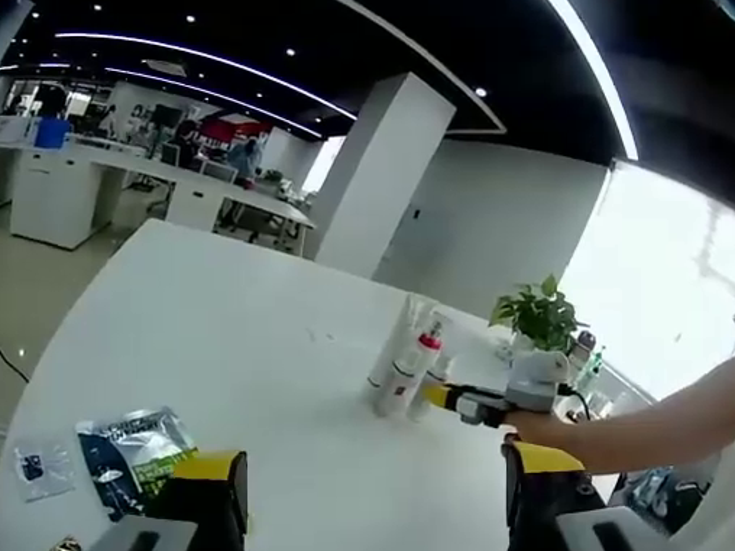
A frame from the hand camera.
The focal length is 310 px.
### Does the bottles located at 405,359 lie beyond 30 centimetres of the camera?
yes

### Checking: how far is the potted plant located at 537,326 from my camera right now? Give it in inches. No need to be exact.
Looking through the camera, the potted plant located at 537,326 is about 39 inches away.

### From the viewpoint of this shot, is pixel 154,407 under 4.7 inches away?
no

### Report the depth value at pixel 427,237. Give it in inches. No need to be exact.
Looking through the camera, pixel 427,237 is about 140 inches away.

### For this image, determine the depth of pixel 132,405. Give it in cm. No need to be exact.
The estimated depth of pixel 132,405 from the camera is 22 centimetres.

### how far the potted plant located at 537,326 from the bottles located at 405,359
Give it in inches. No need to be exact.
The estimated distance from the bottles located at 405,359 to the potted plant located at 537,326 is 32 inches.

